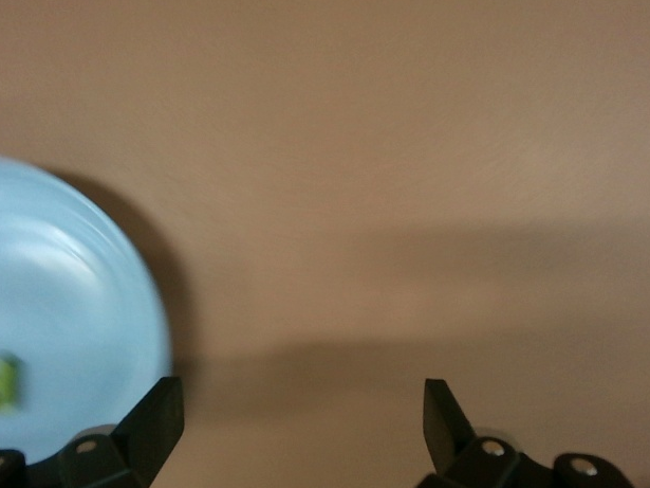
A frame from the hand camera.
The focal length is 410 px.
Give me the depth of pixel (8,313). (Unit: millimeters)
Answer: 238mm
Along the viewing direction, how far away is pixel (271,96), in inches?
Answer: 9.2in
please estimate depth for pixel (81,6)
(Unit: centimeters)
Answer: 23.4cm
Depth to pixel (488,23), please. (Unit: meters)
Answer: 0.227m
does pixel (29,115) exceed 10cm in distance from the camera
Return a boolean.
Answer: True
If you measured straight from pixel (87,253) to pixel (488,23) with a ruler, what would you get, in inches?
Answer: 10.3in
